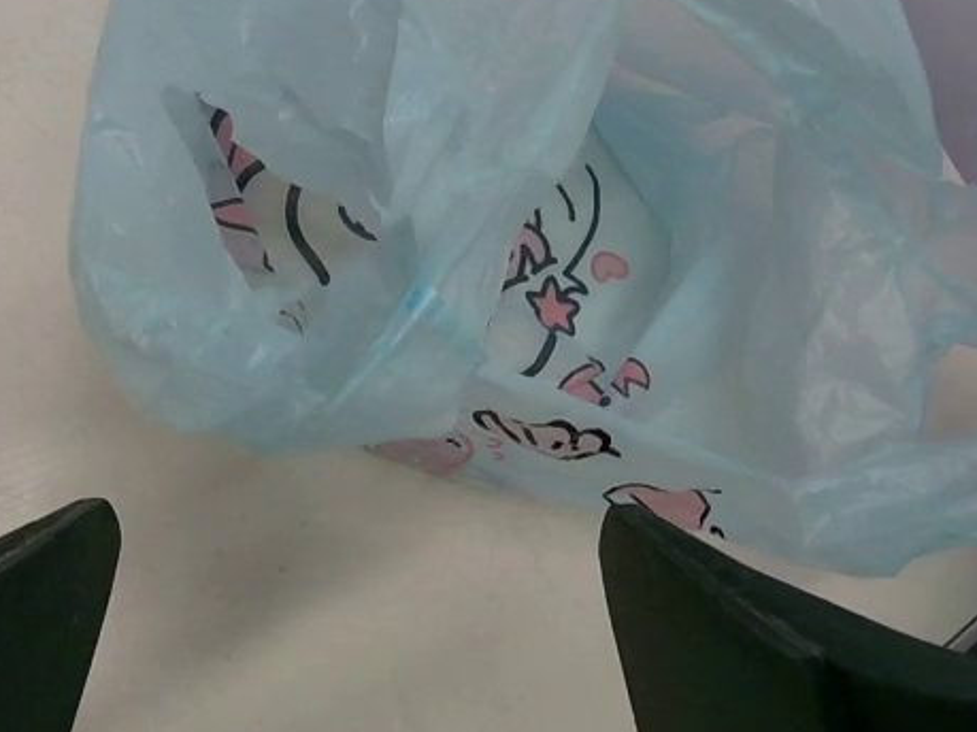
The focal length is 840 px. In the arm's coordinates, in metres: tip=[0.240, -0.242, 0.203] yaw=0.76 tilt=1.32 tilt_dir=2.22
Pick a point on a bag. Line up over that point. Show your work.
Bag: pixel (569, 220)
Where the gripper would land: (181, 653)
Offset right in the picture ≈ 0.161 m
Offset up in the picture ≈ 0.211 m
Picture right, in the arm's axes = (cos(yaw), sin(yaw)) = (cos(0.76), sin(0.76)) = (0.725, 0.689)
Picture up, in the arm's axes = (-sin(yaw), cos(yaw)) = (-0.689, 0.725)
Move = offset right × picture right + offset up × picture up = 0.161 × (0.725, 0.689) + 0.211 × (-0.689, 0.725) = (-0.029, 0.264) m
New position = tip + move = (0.240, -0.242) + (-0.029, 0.264) = (0.211, 0.022) m
Distance to move = √((-0.029)² + 0.264²) = 0.266 m
Lined up before the move (within 0.02 m)? 0.266 ≥ 0.02, so no
